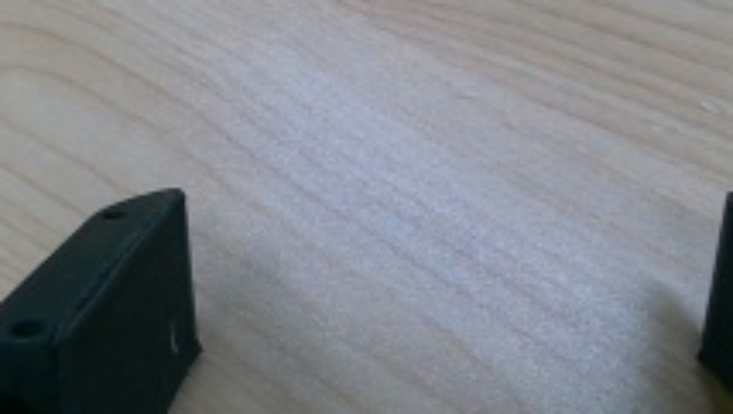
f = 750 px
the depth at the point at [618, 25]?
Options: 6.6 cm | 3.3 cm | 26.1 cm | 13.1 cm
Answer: 13.1 cm
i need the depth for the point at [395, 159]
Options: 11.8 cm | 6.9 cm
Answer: 11.8 cm
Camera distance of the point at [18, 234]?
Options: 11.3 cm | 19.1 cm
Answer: 11.3 cm
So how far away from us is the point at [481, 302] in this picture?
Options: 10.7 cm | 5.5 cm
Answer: 10.7 cm
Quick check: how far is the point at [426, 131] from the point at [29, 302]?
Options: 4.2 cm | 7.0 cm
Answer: 7.0 cm
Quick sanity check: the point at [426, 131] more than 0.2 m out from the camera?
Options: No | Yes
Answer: No
